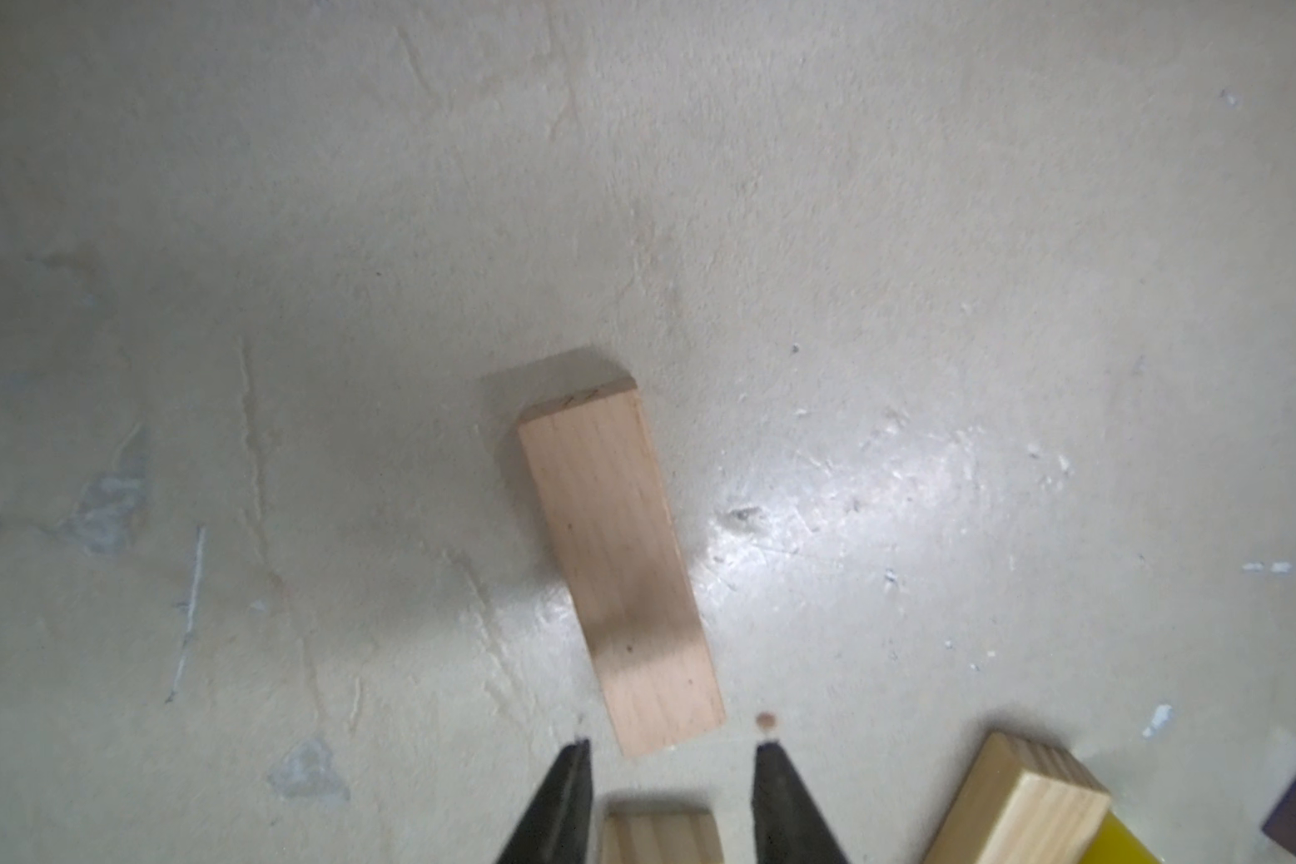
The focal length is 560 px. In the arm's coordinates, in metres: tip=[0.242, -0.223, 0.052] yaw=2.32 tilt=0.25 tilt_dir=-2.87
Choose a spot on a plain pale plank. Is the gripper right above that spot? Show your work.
Plain pale plank: at (586, 433)
Where the gripper would land: (655, 625)
Gap right in the picture: about -0.013 m
Gap up in the picture: about 0.039 m
Picture right, in the arm's axes = (cos(yaw), sin(yaw)) = (cos(2.32), sin(2.32)) = (-0.681, 0.732)
Picture up, in the arm's axes = (-sin(yaw), cos(yaw)) = (-0.732, -0.681)
Move = gap right * picture right + gap up * picture up = -0.013 * (-0.681, 0.732) + 0.039 * (-0.732, -0.681) = (-0.020, -0.036) m
New position = tip + move = (0.242, -0.223) + (-0.020, -0.036) = (0.222, -0.259) m
Distance to move = sqrt((-0.020)^2 + (-0.036)^2) = 0.041 m
Lined up (within 0.02 m)? 0.041 >= 0.02, so no
